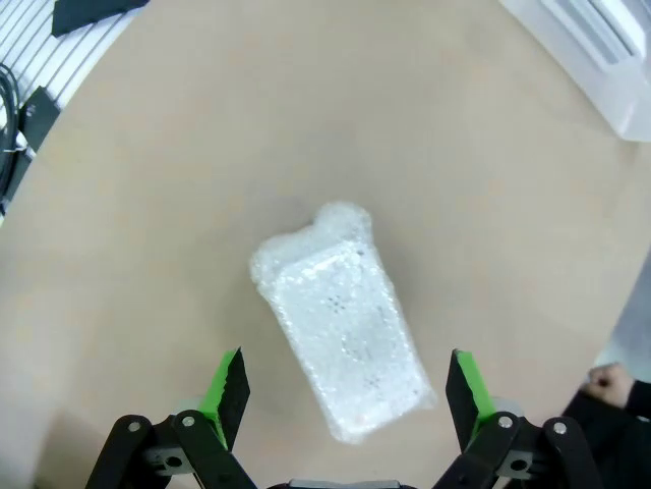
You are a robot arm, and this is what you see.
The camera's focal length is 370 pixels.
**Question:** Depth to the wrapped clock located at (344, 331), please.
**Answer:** 24.0 centimetres

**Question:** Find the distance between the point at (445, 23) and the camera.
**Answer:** 28.2 centimetres

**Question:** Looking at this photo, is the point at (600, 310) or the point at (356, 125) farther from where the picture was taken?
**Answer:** the point at (600, 310)

